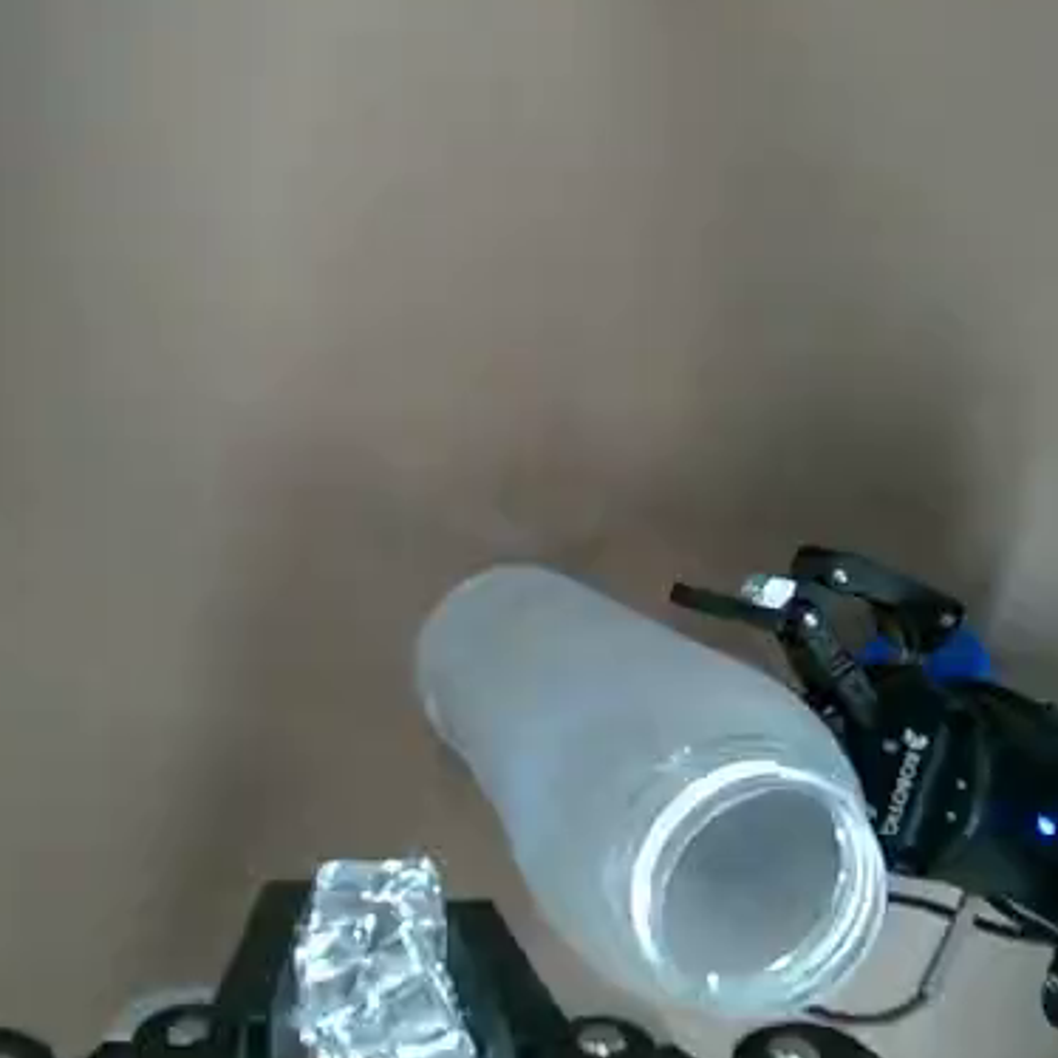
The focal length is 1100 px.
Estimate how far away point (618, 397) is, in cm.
46.7
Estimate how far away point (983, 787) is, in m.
0.390
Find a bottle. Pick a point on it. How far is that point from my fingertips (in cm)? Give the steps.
Where the fingertips would meet: at (393, 946), depth ≈ 15.6 cm
Bottle: at (677, 799), depth ≈ 24.5 cm
Forward = object depth − fingertip depth = 24.5 − 15.6 = 8.9 cm
Right of the fingertips ≈ 5.9 cm
Down from the fingertips ≈ -0.4 cm
Total distance = √(forward² + right² + down²) = √(8.9² + 5.9² + (-0.4)²) = 10.7 cm
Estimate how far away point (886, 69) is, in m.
0.467
